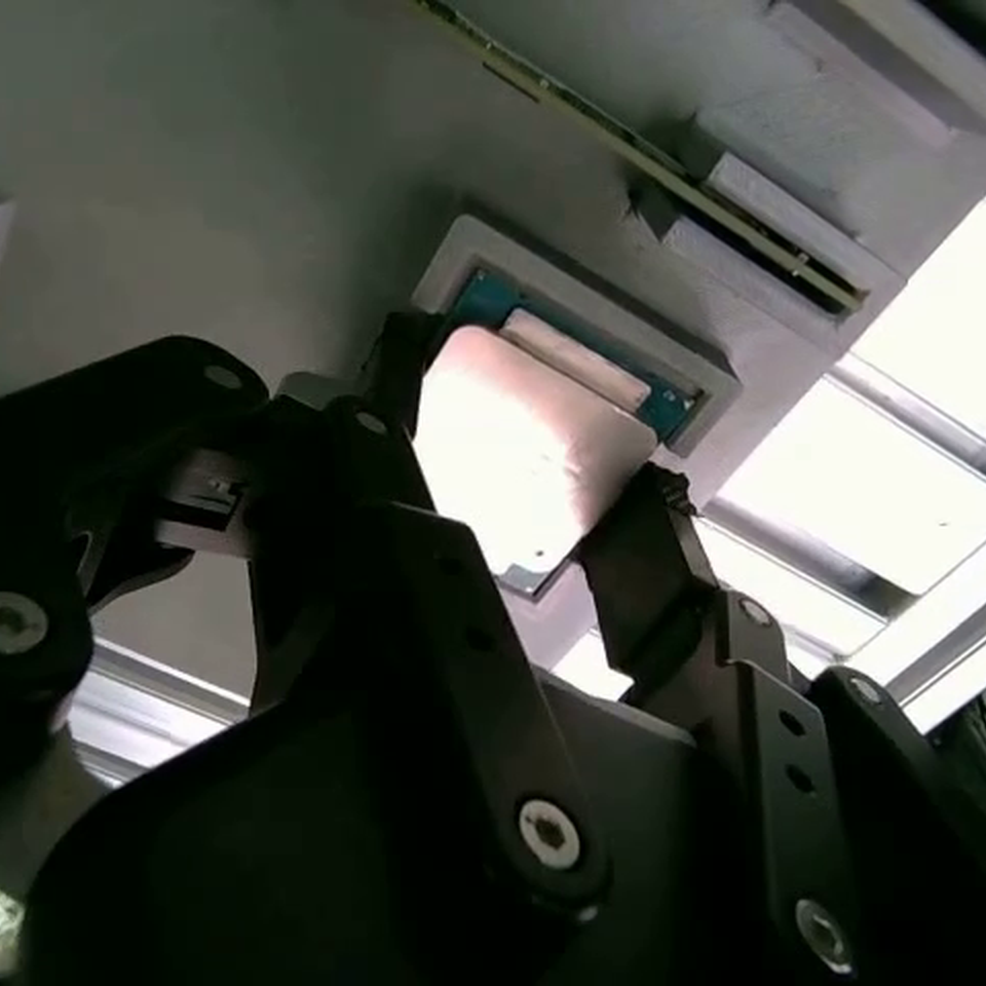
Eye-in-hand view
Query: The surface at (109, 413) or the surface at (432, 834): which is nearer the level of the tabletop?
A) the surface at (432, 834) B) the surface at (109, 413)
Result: B
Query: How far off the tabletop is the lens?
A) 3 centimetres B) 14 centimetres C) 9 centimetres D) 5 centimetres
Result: B
